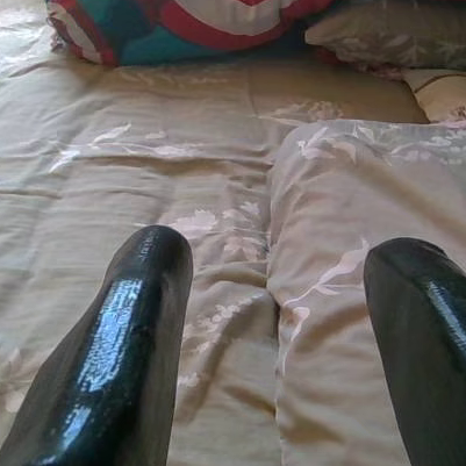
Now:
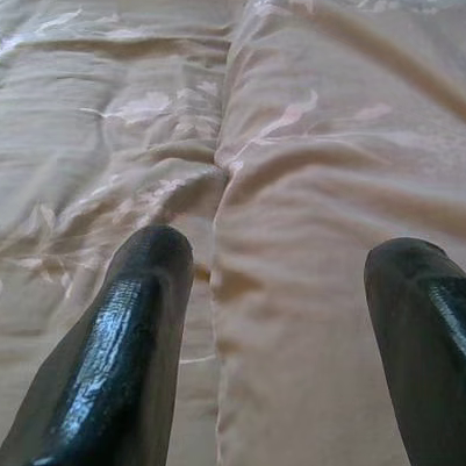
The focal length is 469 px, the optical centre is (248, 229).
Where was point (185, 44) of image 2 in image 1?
[228, 165]
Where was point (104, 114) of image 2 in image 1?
hidden
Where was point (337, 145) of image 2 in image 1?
hidden
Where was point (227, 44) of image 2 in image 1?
[265, 166]
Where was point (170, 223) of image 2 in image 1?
[227, 350]
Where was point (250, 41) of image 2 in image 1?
[299, 181]
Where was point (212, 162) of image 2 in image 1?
[261, 286]
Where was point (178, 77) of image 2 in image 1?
[223, 196]
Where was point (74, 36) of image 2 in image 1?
[126, 152]
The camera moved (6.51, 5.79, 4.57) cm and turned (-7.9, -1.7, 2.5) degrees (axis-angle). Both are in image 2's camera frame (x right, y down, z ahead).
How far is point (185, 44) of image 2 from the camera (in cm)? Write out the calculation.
In image 1: (228, 165)
Lens distortion: small
Corrected for the turn = (228, 165) rotated by (7.9, 1.7, -2.5) degrees = (237, 98)
Parallax in y = 98 - 44 = 54 px
Pixels from centre = 98 - 229 = -131 px
Depth = (focal length * move down - pixels from centre * move ahead) / parallax = (469 * 5.79 - (-131) * 4.57) / 54 = (2715.51 - (-598.67)) / 54 = 3314.18 / 54 = 61.4 cm
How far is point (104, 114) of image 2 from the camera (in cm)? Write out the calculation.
In image 1: hidden, so can't triangulate
Depth by eye: about 51.9 cm
